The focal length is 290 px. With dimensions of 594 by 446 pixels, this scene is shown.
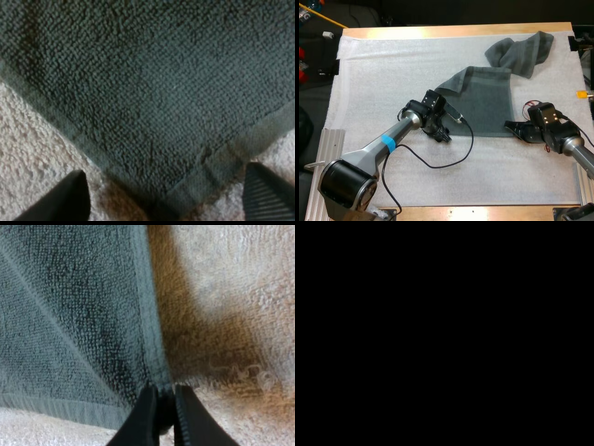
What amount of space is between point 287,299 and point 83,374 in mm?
112

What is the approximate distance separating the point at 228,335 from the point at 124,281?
6.2 centimetres

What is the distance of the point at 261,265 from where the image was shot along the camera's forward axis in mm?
147

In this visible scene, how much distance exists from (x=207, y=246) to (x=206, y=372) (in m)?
0.069

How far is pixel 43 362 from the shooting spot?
6.93 inches

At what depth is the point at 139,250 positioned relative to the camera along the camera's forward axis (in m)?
0.141

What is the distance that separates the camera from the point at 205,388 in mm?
165

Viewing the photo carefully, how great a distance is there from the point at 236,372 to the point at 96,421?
0.082 m

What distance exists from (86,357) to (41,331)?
0.125ft

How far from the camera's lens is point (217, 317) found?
15.9 centimetres

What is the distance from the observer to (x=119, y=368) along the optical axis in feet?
0.473

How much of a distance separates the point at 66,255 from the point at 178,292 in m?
0.064

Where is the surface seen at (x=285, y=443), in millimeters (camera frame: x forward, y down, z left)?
(151, 57, -72)

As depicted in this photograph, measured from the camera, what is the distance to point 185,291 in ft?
0.539

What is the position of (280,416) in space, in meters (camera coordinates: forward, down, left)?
(0.151, 0.043, -0.070)

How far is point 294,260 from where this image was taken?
0.464 feet

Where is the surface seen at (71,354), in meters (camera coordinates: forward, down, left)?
(0.162, 0.011, 0.042)

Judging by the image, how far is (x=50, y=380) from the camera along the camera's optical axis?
17.5 centimetres
